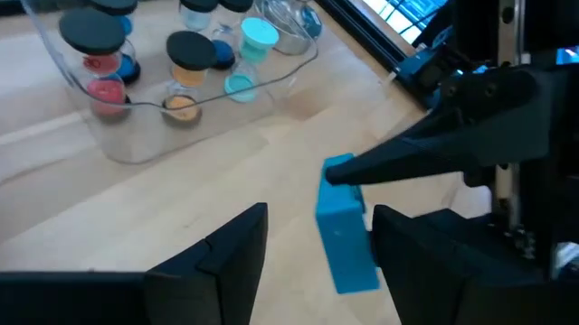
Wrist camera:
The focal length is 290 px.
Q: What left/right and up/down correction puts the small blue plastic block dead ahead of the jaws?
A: 0.3 inches to the right and 0.3 inches up in the end effector's frame.
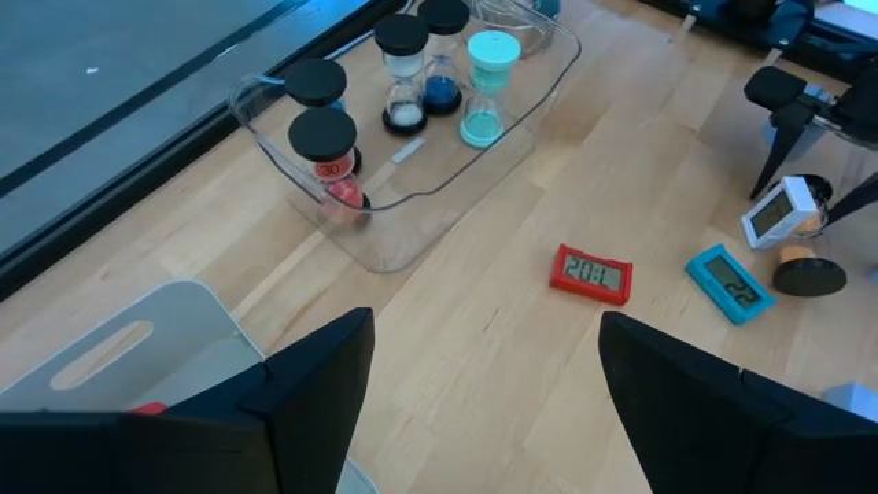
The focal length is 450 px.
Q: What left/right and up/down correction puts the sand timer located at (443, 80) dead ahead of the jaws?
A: 0.4 inches to the left and 2.6 inches up in the end effector's frame.
